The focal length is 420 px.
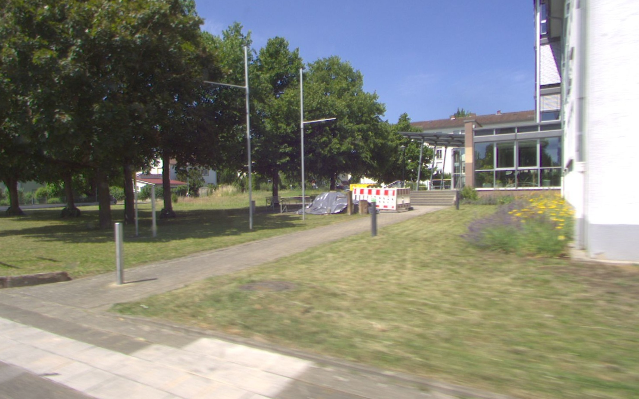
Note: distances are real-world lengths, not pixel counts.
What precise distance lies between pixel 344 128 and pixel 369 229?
2031 centimetres

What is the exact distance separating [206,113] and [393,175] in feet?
126

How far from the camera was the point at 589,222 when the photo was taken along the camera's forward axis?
721 cm

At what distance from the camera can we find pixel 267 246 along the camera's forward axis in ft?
33.2

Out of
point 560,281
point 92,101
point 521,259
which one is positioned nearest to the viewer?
point 560,281

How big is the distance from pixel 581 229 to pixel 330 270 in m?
4.30

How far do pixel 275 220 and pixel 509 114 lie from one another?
7657 centimetres

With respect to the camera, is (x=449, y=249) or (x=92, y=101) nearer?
(x=449, y=249)

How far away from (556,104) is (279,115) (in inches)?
710

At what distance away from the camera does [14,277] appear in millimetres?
6175

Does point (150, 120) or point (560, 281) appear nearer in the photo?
point (560, 281)

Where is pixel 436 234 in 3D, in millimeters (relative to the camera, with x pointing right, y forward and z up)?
(2917, 10962, -843)

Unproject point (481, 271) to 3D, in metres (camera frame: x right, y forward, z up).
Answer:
(2.31, 6.29, -0.99)

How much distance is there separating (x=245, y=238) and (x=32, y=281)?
5.75 m

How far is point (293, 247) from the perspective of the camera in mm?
9875

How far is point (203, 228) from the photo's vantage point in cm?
1507

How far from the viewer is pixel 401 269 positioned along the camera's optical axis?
6.62 meters

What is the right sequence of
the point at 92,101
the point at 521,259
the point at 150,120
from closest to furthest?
the point at 521,259 → the point at 92,101 → the point at 150,120

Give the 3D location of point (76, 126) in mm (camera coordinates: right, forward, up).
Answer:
(-5854, 9768, 1682)

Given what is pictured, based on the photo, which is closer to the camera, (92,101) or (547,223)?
(547,223)

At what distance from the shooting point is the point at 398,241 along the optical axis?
380 inches

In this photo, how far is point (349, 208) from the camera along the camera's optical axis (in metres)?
19.0

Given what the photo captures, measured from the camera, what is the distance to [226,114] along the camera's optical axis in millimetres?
23870
